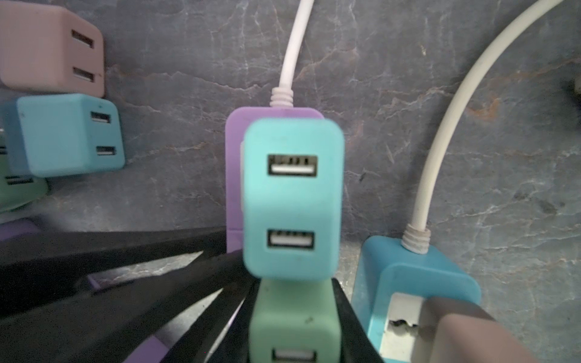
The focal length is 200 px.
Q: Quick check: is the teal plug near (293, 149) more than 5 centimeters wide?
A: no
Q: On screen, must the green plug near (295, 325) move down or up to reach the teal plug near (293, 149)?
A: up
